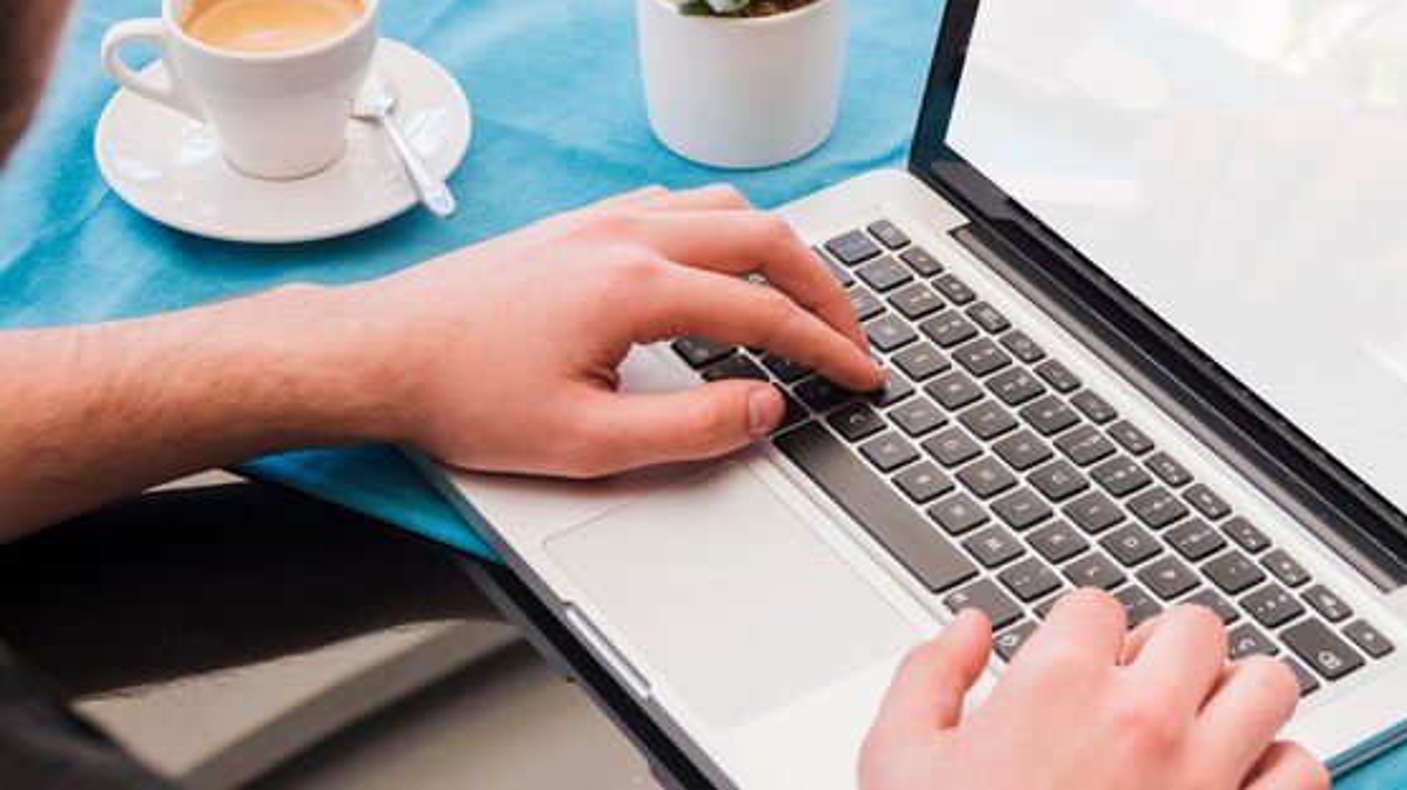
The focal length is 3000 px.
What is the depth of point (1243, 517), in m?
0.925
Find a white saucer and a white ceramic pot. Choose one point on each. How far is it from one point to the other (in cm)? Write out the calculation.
White saucer: at (302, 206), depth ≈ 104.5 cm
White ceramic pot: at (742, 79), depth ≈ 105.0 cm
Offset across the image ≈ 16.0 cm
Depth offset = 105.0 - 104.5 = 0.5 cm
Distance = √(offset across the image² + depth offset²) = √(16.0² + 0.5²) = 16.0 cm
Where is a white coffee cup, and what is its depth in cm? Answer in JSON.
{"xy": [259, 84], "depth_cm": 102.0}
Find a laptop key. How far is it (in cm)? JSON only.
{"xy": [876, 507], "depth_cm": 92.5}
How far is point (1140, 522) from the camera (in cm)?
92.2
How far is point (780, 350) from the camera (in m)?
0.950
